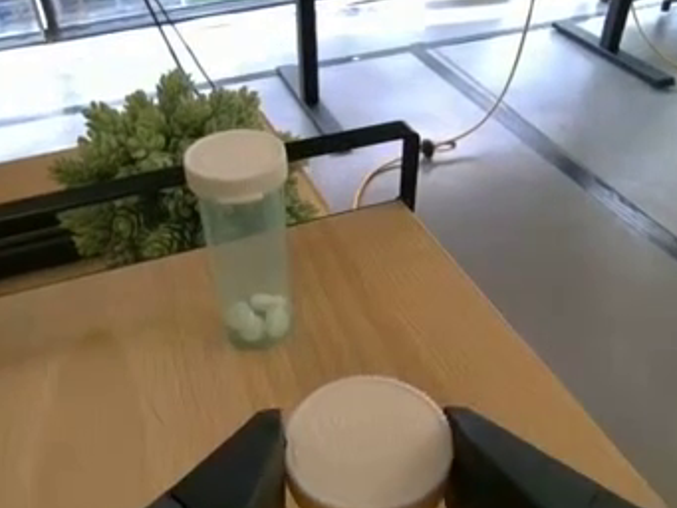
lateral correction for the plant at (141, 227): Left
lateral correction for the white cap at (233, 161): Left
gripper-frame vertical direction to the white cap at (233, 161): Up
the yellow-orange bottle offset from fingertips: Left 0.1 inches, then up 0.2 inches, then back 0.3 inches
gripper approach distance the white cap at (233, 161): 2.9 inches
